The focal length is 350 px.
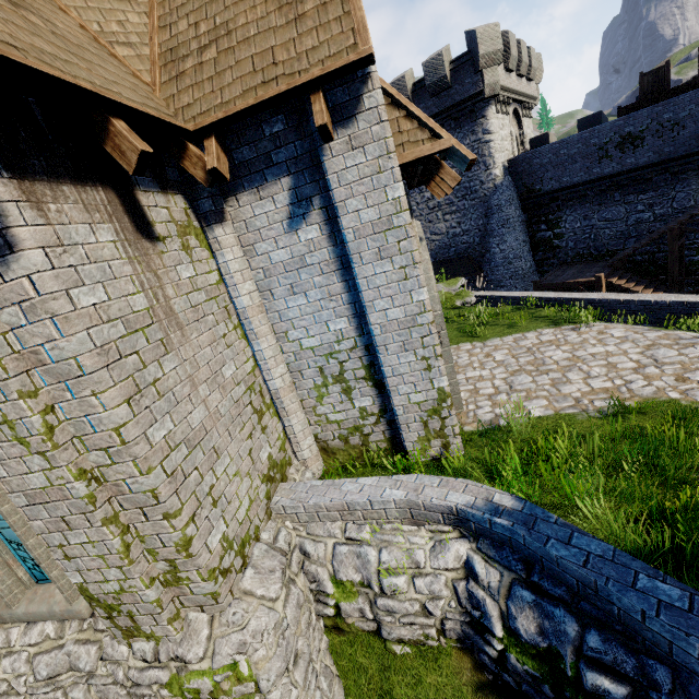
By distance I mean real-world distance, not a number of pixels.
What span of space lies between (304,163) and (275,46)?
4.48 feet

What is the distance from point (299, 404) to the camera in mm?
6414

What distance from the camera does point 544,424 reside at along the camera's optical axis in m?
6.26

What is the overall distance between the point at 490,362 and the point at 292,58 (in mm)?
7590

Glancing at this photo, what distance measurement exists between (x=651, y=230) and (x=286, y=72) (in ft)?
75.4

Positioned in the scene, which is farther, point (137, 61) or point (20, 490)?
point (137, 61)

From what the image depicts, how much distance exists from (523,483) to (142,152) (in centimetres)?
604

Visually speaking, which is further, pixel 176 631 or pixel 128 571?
pixel 176 631

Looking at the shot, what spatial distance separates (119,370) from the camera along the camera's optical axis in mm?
3416

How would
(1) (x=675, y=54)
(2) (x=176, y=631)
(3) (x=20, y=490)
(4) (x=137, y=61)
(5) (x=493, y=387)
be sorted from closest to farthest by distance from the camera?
(3) (x=20, y=490)
(2) (x=176, y=631)
(4) (x=137, y=61)
(5) (x=493, y=387)
(1) (x=675, y=54)

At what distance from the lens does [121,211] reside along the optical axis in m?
3.89

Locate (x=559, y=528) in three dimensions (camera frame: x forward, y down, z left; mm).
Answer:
(3703, 1892, -2228)

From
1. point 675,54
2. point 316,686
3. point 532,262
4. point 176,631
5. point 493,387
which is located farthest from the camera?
point 675,54

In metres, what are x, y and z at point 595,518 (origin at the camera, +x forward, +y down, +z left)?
(4.36, 2.10, -3.07)

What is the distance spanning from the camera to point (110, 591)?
3.92 meters

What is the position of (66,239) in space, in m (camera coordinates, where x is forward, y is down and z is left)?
(3.19, -1.00, 2.58)

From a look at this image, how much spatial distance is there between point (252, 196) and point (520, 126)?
27.7 meters

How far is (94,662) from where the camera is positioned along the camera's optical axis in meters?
4.38

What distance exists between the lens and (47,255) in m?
2.99

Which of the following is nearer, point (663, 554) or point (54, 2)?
point (663, 554)

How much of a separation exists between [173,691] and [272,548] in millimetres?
1773

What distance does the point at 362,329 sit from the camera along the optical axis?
578cm

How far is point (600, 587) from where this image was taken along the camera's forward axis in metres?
3.15
